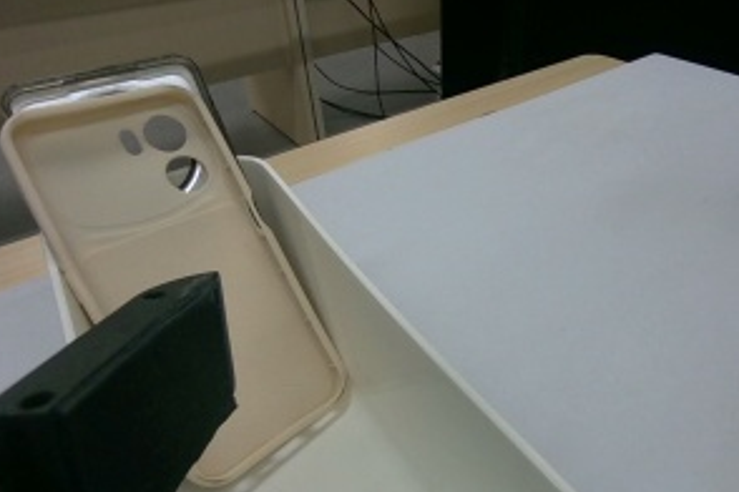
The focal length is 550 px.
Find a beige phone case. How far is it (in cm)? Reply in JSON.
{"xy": [121, 156], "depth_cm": 23.8}
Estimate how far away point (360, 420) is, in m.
0.257
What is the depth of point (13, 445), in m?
0.054
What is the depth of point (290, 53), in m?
1.685
